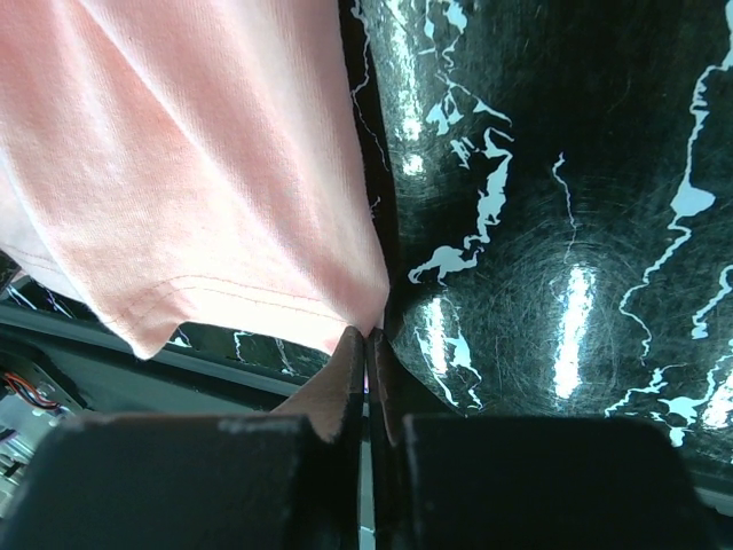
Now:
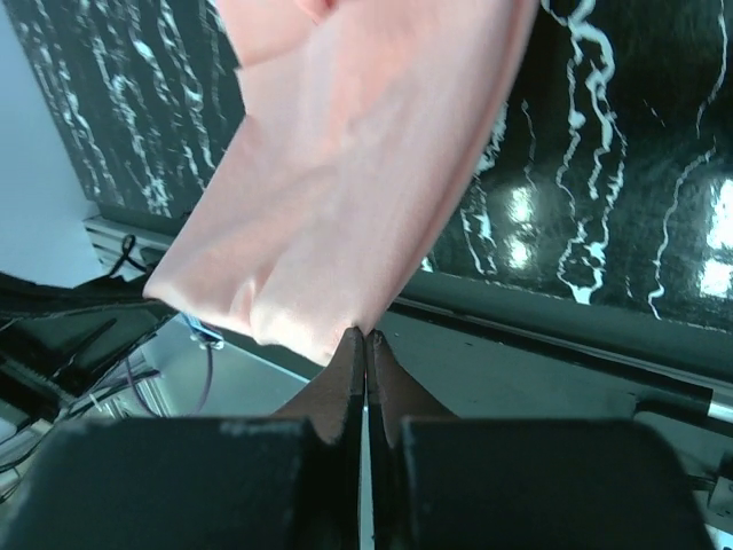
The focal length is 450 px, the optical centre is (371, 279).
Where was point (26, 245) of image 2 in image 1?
out of view
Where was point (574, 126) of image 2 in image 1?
[681, 214]
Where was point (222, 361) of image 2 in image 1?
hidden
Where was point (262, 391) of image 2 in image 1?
hidden
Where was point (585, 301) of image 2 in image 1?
hidden
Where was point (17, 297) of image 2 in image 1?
out of view
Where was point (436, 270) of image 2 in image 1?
hidden
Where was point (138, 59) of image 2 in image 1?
out of view
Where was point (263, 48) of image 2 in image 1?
out of view
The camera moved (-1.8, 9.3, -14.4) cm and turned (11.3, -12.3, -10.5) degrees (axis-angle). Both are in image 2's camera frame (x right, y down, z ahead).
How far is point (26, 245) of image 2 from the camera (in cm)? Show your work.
Match in image 1: out of view, so can't triangulate
Estimated depth ≈ 69.3 cm
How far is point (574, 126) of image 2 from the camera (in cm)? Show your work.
Match in image 1: (681, 214)
Lens distortion: small
Without the rotation = (681, 214) rotated by (-11.3, 12.3, 10.5) degrees = (852, 379)
Disparity in x = 852 − 574 = 278 px
Pixels from centre = 852 − 371 = 481 px
Depth = (focal length × move right − pixels from centre × move ahead) / disparity = (450 × (-1.8) − 481 × (-14.4)) / 278 = (-810 − (-6926.4)) / 278 = 6116.4 / 278 = 22.0 cm
